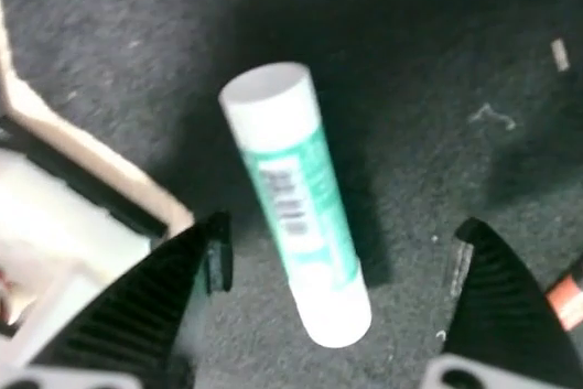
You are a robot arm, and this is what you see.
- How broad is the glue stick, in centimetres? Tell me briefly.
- I'd estimate 2.0 cm.
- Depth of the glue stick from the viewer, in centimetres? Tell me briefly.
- 11.8 cm, roughly.
